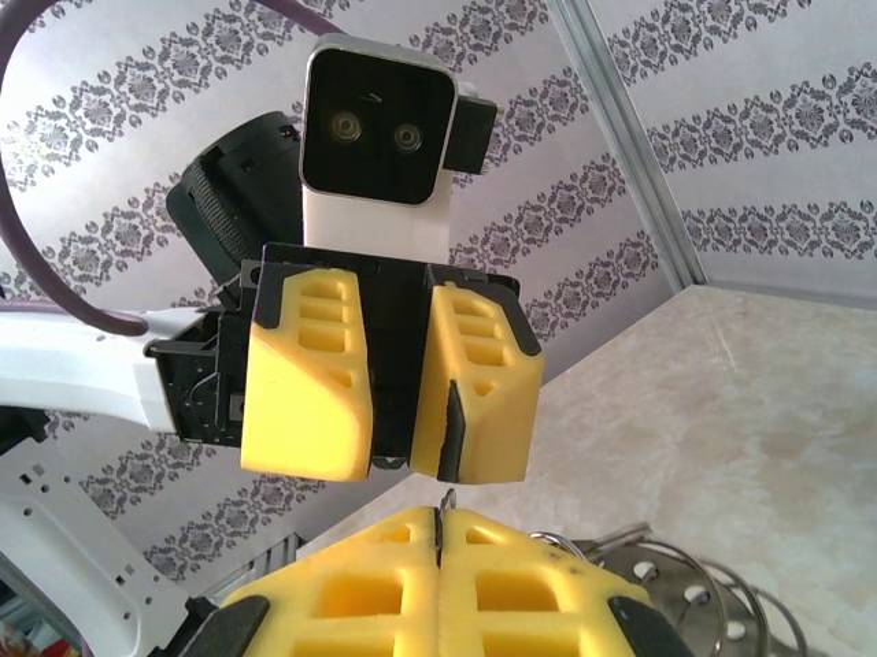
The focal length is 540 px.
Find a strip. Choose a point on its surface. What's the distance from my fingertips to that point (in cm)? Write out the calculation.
Where the fingertips would meet: pixel (442, 537), depth ~ 9.3 cm
Strip: pixel (817, 115), depth ~ 53.6 cm
Ahead = object depth - fingertip depth = 53.6 - 9.3 = 44.3 cm
Right of the fingertips ~ 38.0 cm
Down from the fingertips ~ -25.5 cm
Distance = sqrt(ahead**2 + right**2 + down**2) = sqrt(44.3**2 + 38.0**2 + (-25.5)**2) = 63.7 cm
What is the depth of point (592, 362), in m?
0.777
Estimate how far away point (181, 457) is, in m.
0.743
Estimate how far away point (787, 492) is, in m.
0.426
